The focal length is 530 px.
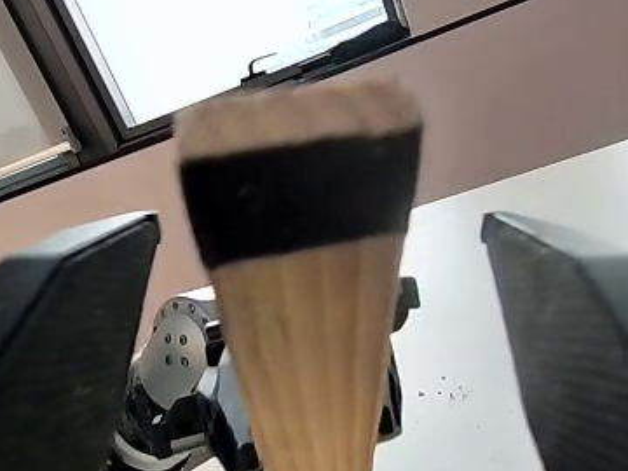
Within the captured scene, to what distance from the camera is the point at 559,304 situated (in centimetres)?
7.8

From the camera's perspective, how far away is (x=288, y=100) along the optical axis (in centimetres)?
6.3

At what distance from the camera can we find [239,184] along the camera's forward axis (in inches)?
2.53

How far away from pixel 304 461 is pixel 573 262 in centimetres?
8.1

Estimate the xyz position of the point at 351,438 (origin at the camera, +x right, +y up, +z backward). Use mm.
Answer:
(9, -46, -124)

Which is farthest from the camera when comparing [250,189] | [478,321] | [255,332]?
[478,321]

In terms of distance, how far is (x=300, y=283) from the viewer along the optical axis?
0.080m

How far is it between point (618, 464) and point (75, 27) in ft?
5.848

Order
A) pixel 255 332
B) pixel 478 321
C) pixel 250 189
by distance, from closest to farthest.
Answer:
1. pixel 250 189
2. pixel 255 332
3. pixel 478 321

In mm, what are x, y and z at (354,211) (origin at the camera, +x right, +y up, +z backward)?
(5, 3, -70)

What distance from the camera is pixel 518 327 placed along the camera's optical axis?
0.094m

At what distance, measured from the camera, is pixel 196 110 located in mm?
64

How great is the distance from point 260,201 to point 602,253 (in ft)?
0.163

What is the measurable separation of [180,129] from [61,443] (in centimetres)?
4.6

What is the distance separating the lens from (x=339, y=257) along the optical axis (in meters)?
0.076

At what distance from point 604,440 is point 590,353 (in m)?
0.010

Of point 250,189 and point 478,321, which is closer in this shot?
point 250,189

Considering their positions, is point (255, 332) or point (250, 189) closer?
point (250, 189)

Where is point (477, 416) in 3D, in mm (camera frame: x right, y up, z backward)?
(133, -146, -438)

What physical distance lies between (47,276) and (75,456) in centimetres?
2.6

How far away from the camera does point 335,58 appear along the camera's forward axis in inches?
58.17

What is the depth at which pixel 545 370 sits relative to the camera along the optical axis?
0.083m
